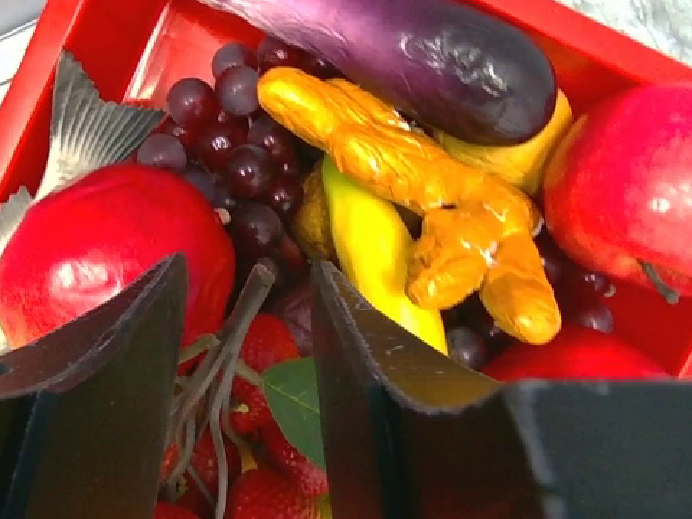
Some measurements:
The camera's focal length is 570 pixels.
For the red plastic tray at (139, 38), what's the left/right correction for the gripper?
Left: 5.9 cm
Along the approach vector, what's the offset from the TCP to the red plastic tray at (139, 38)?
About 14.9 cm
